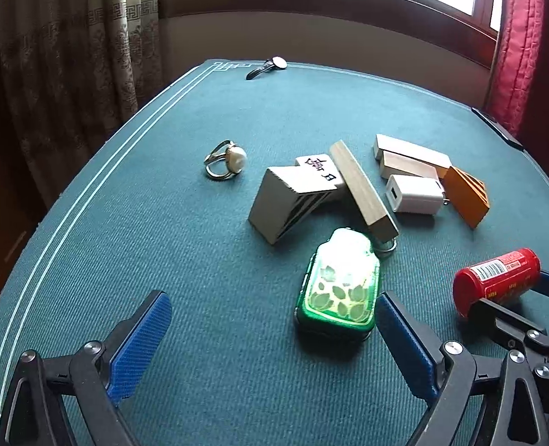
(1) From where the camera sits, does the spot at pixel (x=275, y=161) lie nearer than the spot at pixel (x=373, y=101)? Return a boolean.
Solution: True
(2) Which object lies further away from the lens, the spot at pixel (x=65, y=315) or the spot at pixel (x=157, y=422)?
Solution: The spot at pixel (x=65, y=315).
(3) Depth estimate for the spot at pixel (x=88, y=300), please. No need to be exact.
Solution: About 131 millimeters.
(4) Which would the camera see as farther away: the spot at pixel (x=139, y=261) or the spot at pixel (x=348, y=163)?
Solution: The spot at pixel (x=348, y=163).
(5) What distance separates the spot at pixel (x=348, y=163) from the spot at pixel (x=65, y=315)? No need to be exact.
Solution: About 230 millimeters.
